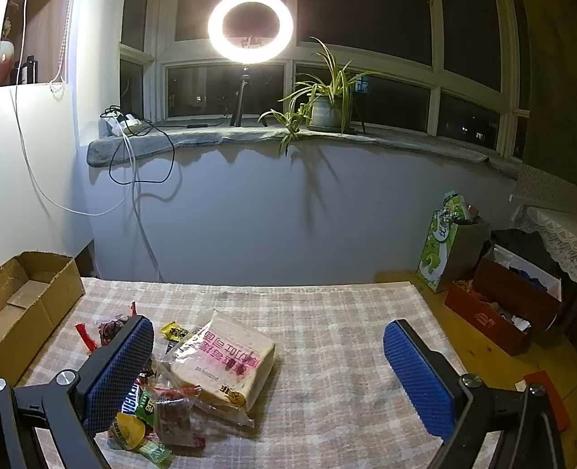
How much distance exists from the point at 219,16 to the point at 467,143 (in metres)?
1.615

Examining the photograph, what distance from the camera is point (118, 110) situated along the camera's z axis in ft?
2.427

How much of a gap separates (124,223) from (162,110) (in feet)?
2.710

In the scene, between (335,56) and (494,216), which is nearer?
(494,216)

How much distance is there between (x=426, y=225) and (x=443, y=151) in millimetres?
249

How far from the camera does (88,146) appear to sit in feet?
2.082

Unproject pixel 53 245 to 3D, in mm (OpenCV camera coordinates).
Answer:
(-629, 26, 552)

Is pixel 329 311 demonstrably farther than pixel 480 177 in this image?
No

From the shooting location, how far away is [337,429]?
21.4cm

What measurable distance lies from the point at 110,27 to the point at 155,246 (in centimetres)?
83.6

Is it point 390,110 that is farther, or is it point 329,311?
point 390,110

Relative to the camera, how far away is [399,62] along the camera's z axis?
1278mm

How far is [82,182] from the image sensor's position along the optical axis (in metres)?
0.680

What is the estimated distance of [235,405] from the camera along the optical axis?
0.651ft

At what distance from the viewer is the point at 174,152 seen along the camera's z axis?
0.690 m

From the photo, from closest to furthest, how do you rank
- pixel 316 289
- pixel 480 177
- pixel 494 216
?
1. pixel 316 289
2. pixel 480 177
3. pixel 494 216

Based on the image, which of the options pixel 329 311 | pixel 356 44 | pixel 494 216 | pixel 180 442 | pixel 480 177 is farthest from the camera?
pixel 356 44

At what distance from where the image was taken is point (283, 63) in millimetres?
1260

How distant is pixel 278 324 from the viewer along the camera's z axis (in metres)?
0.351

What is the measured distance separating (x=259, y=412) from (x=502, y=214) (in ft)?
3.651

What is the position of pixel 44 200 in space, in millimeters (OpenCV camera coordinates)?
(-619, -92, 505)

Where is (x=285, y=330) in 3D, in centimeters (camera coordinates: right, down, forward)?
(-0.2, 12.3, 34.3)

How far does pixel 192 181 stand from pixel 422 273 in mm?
791
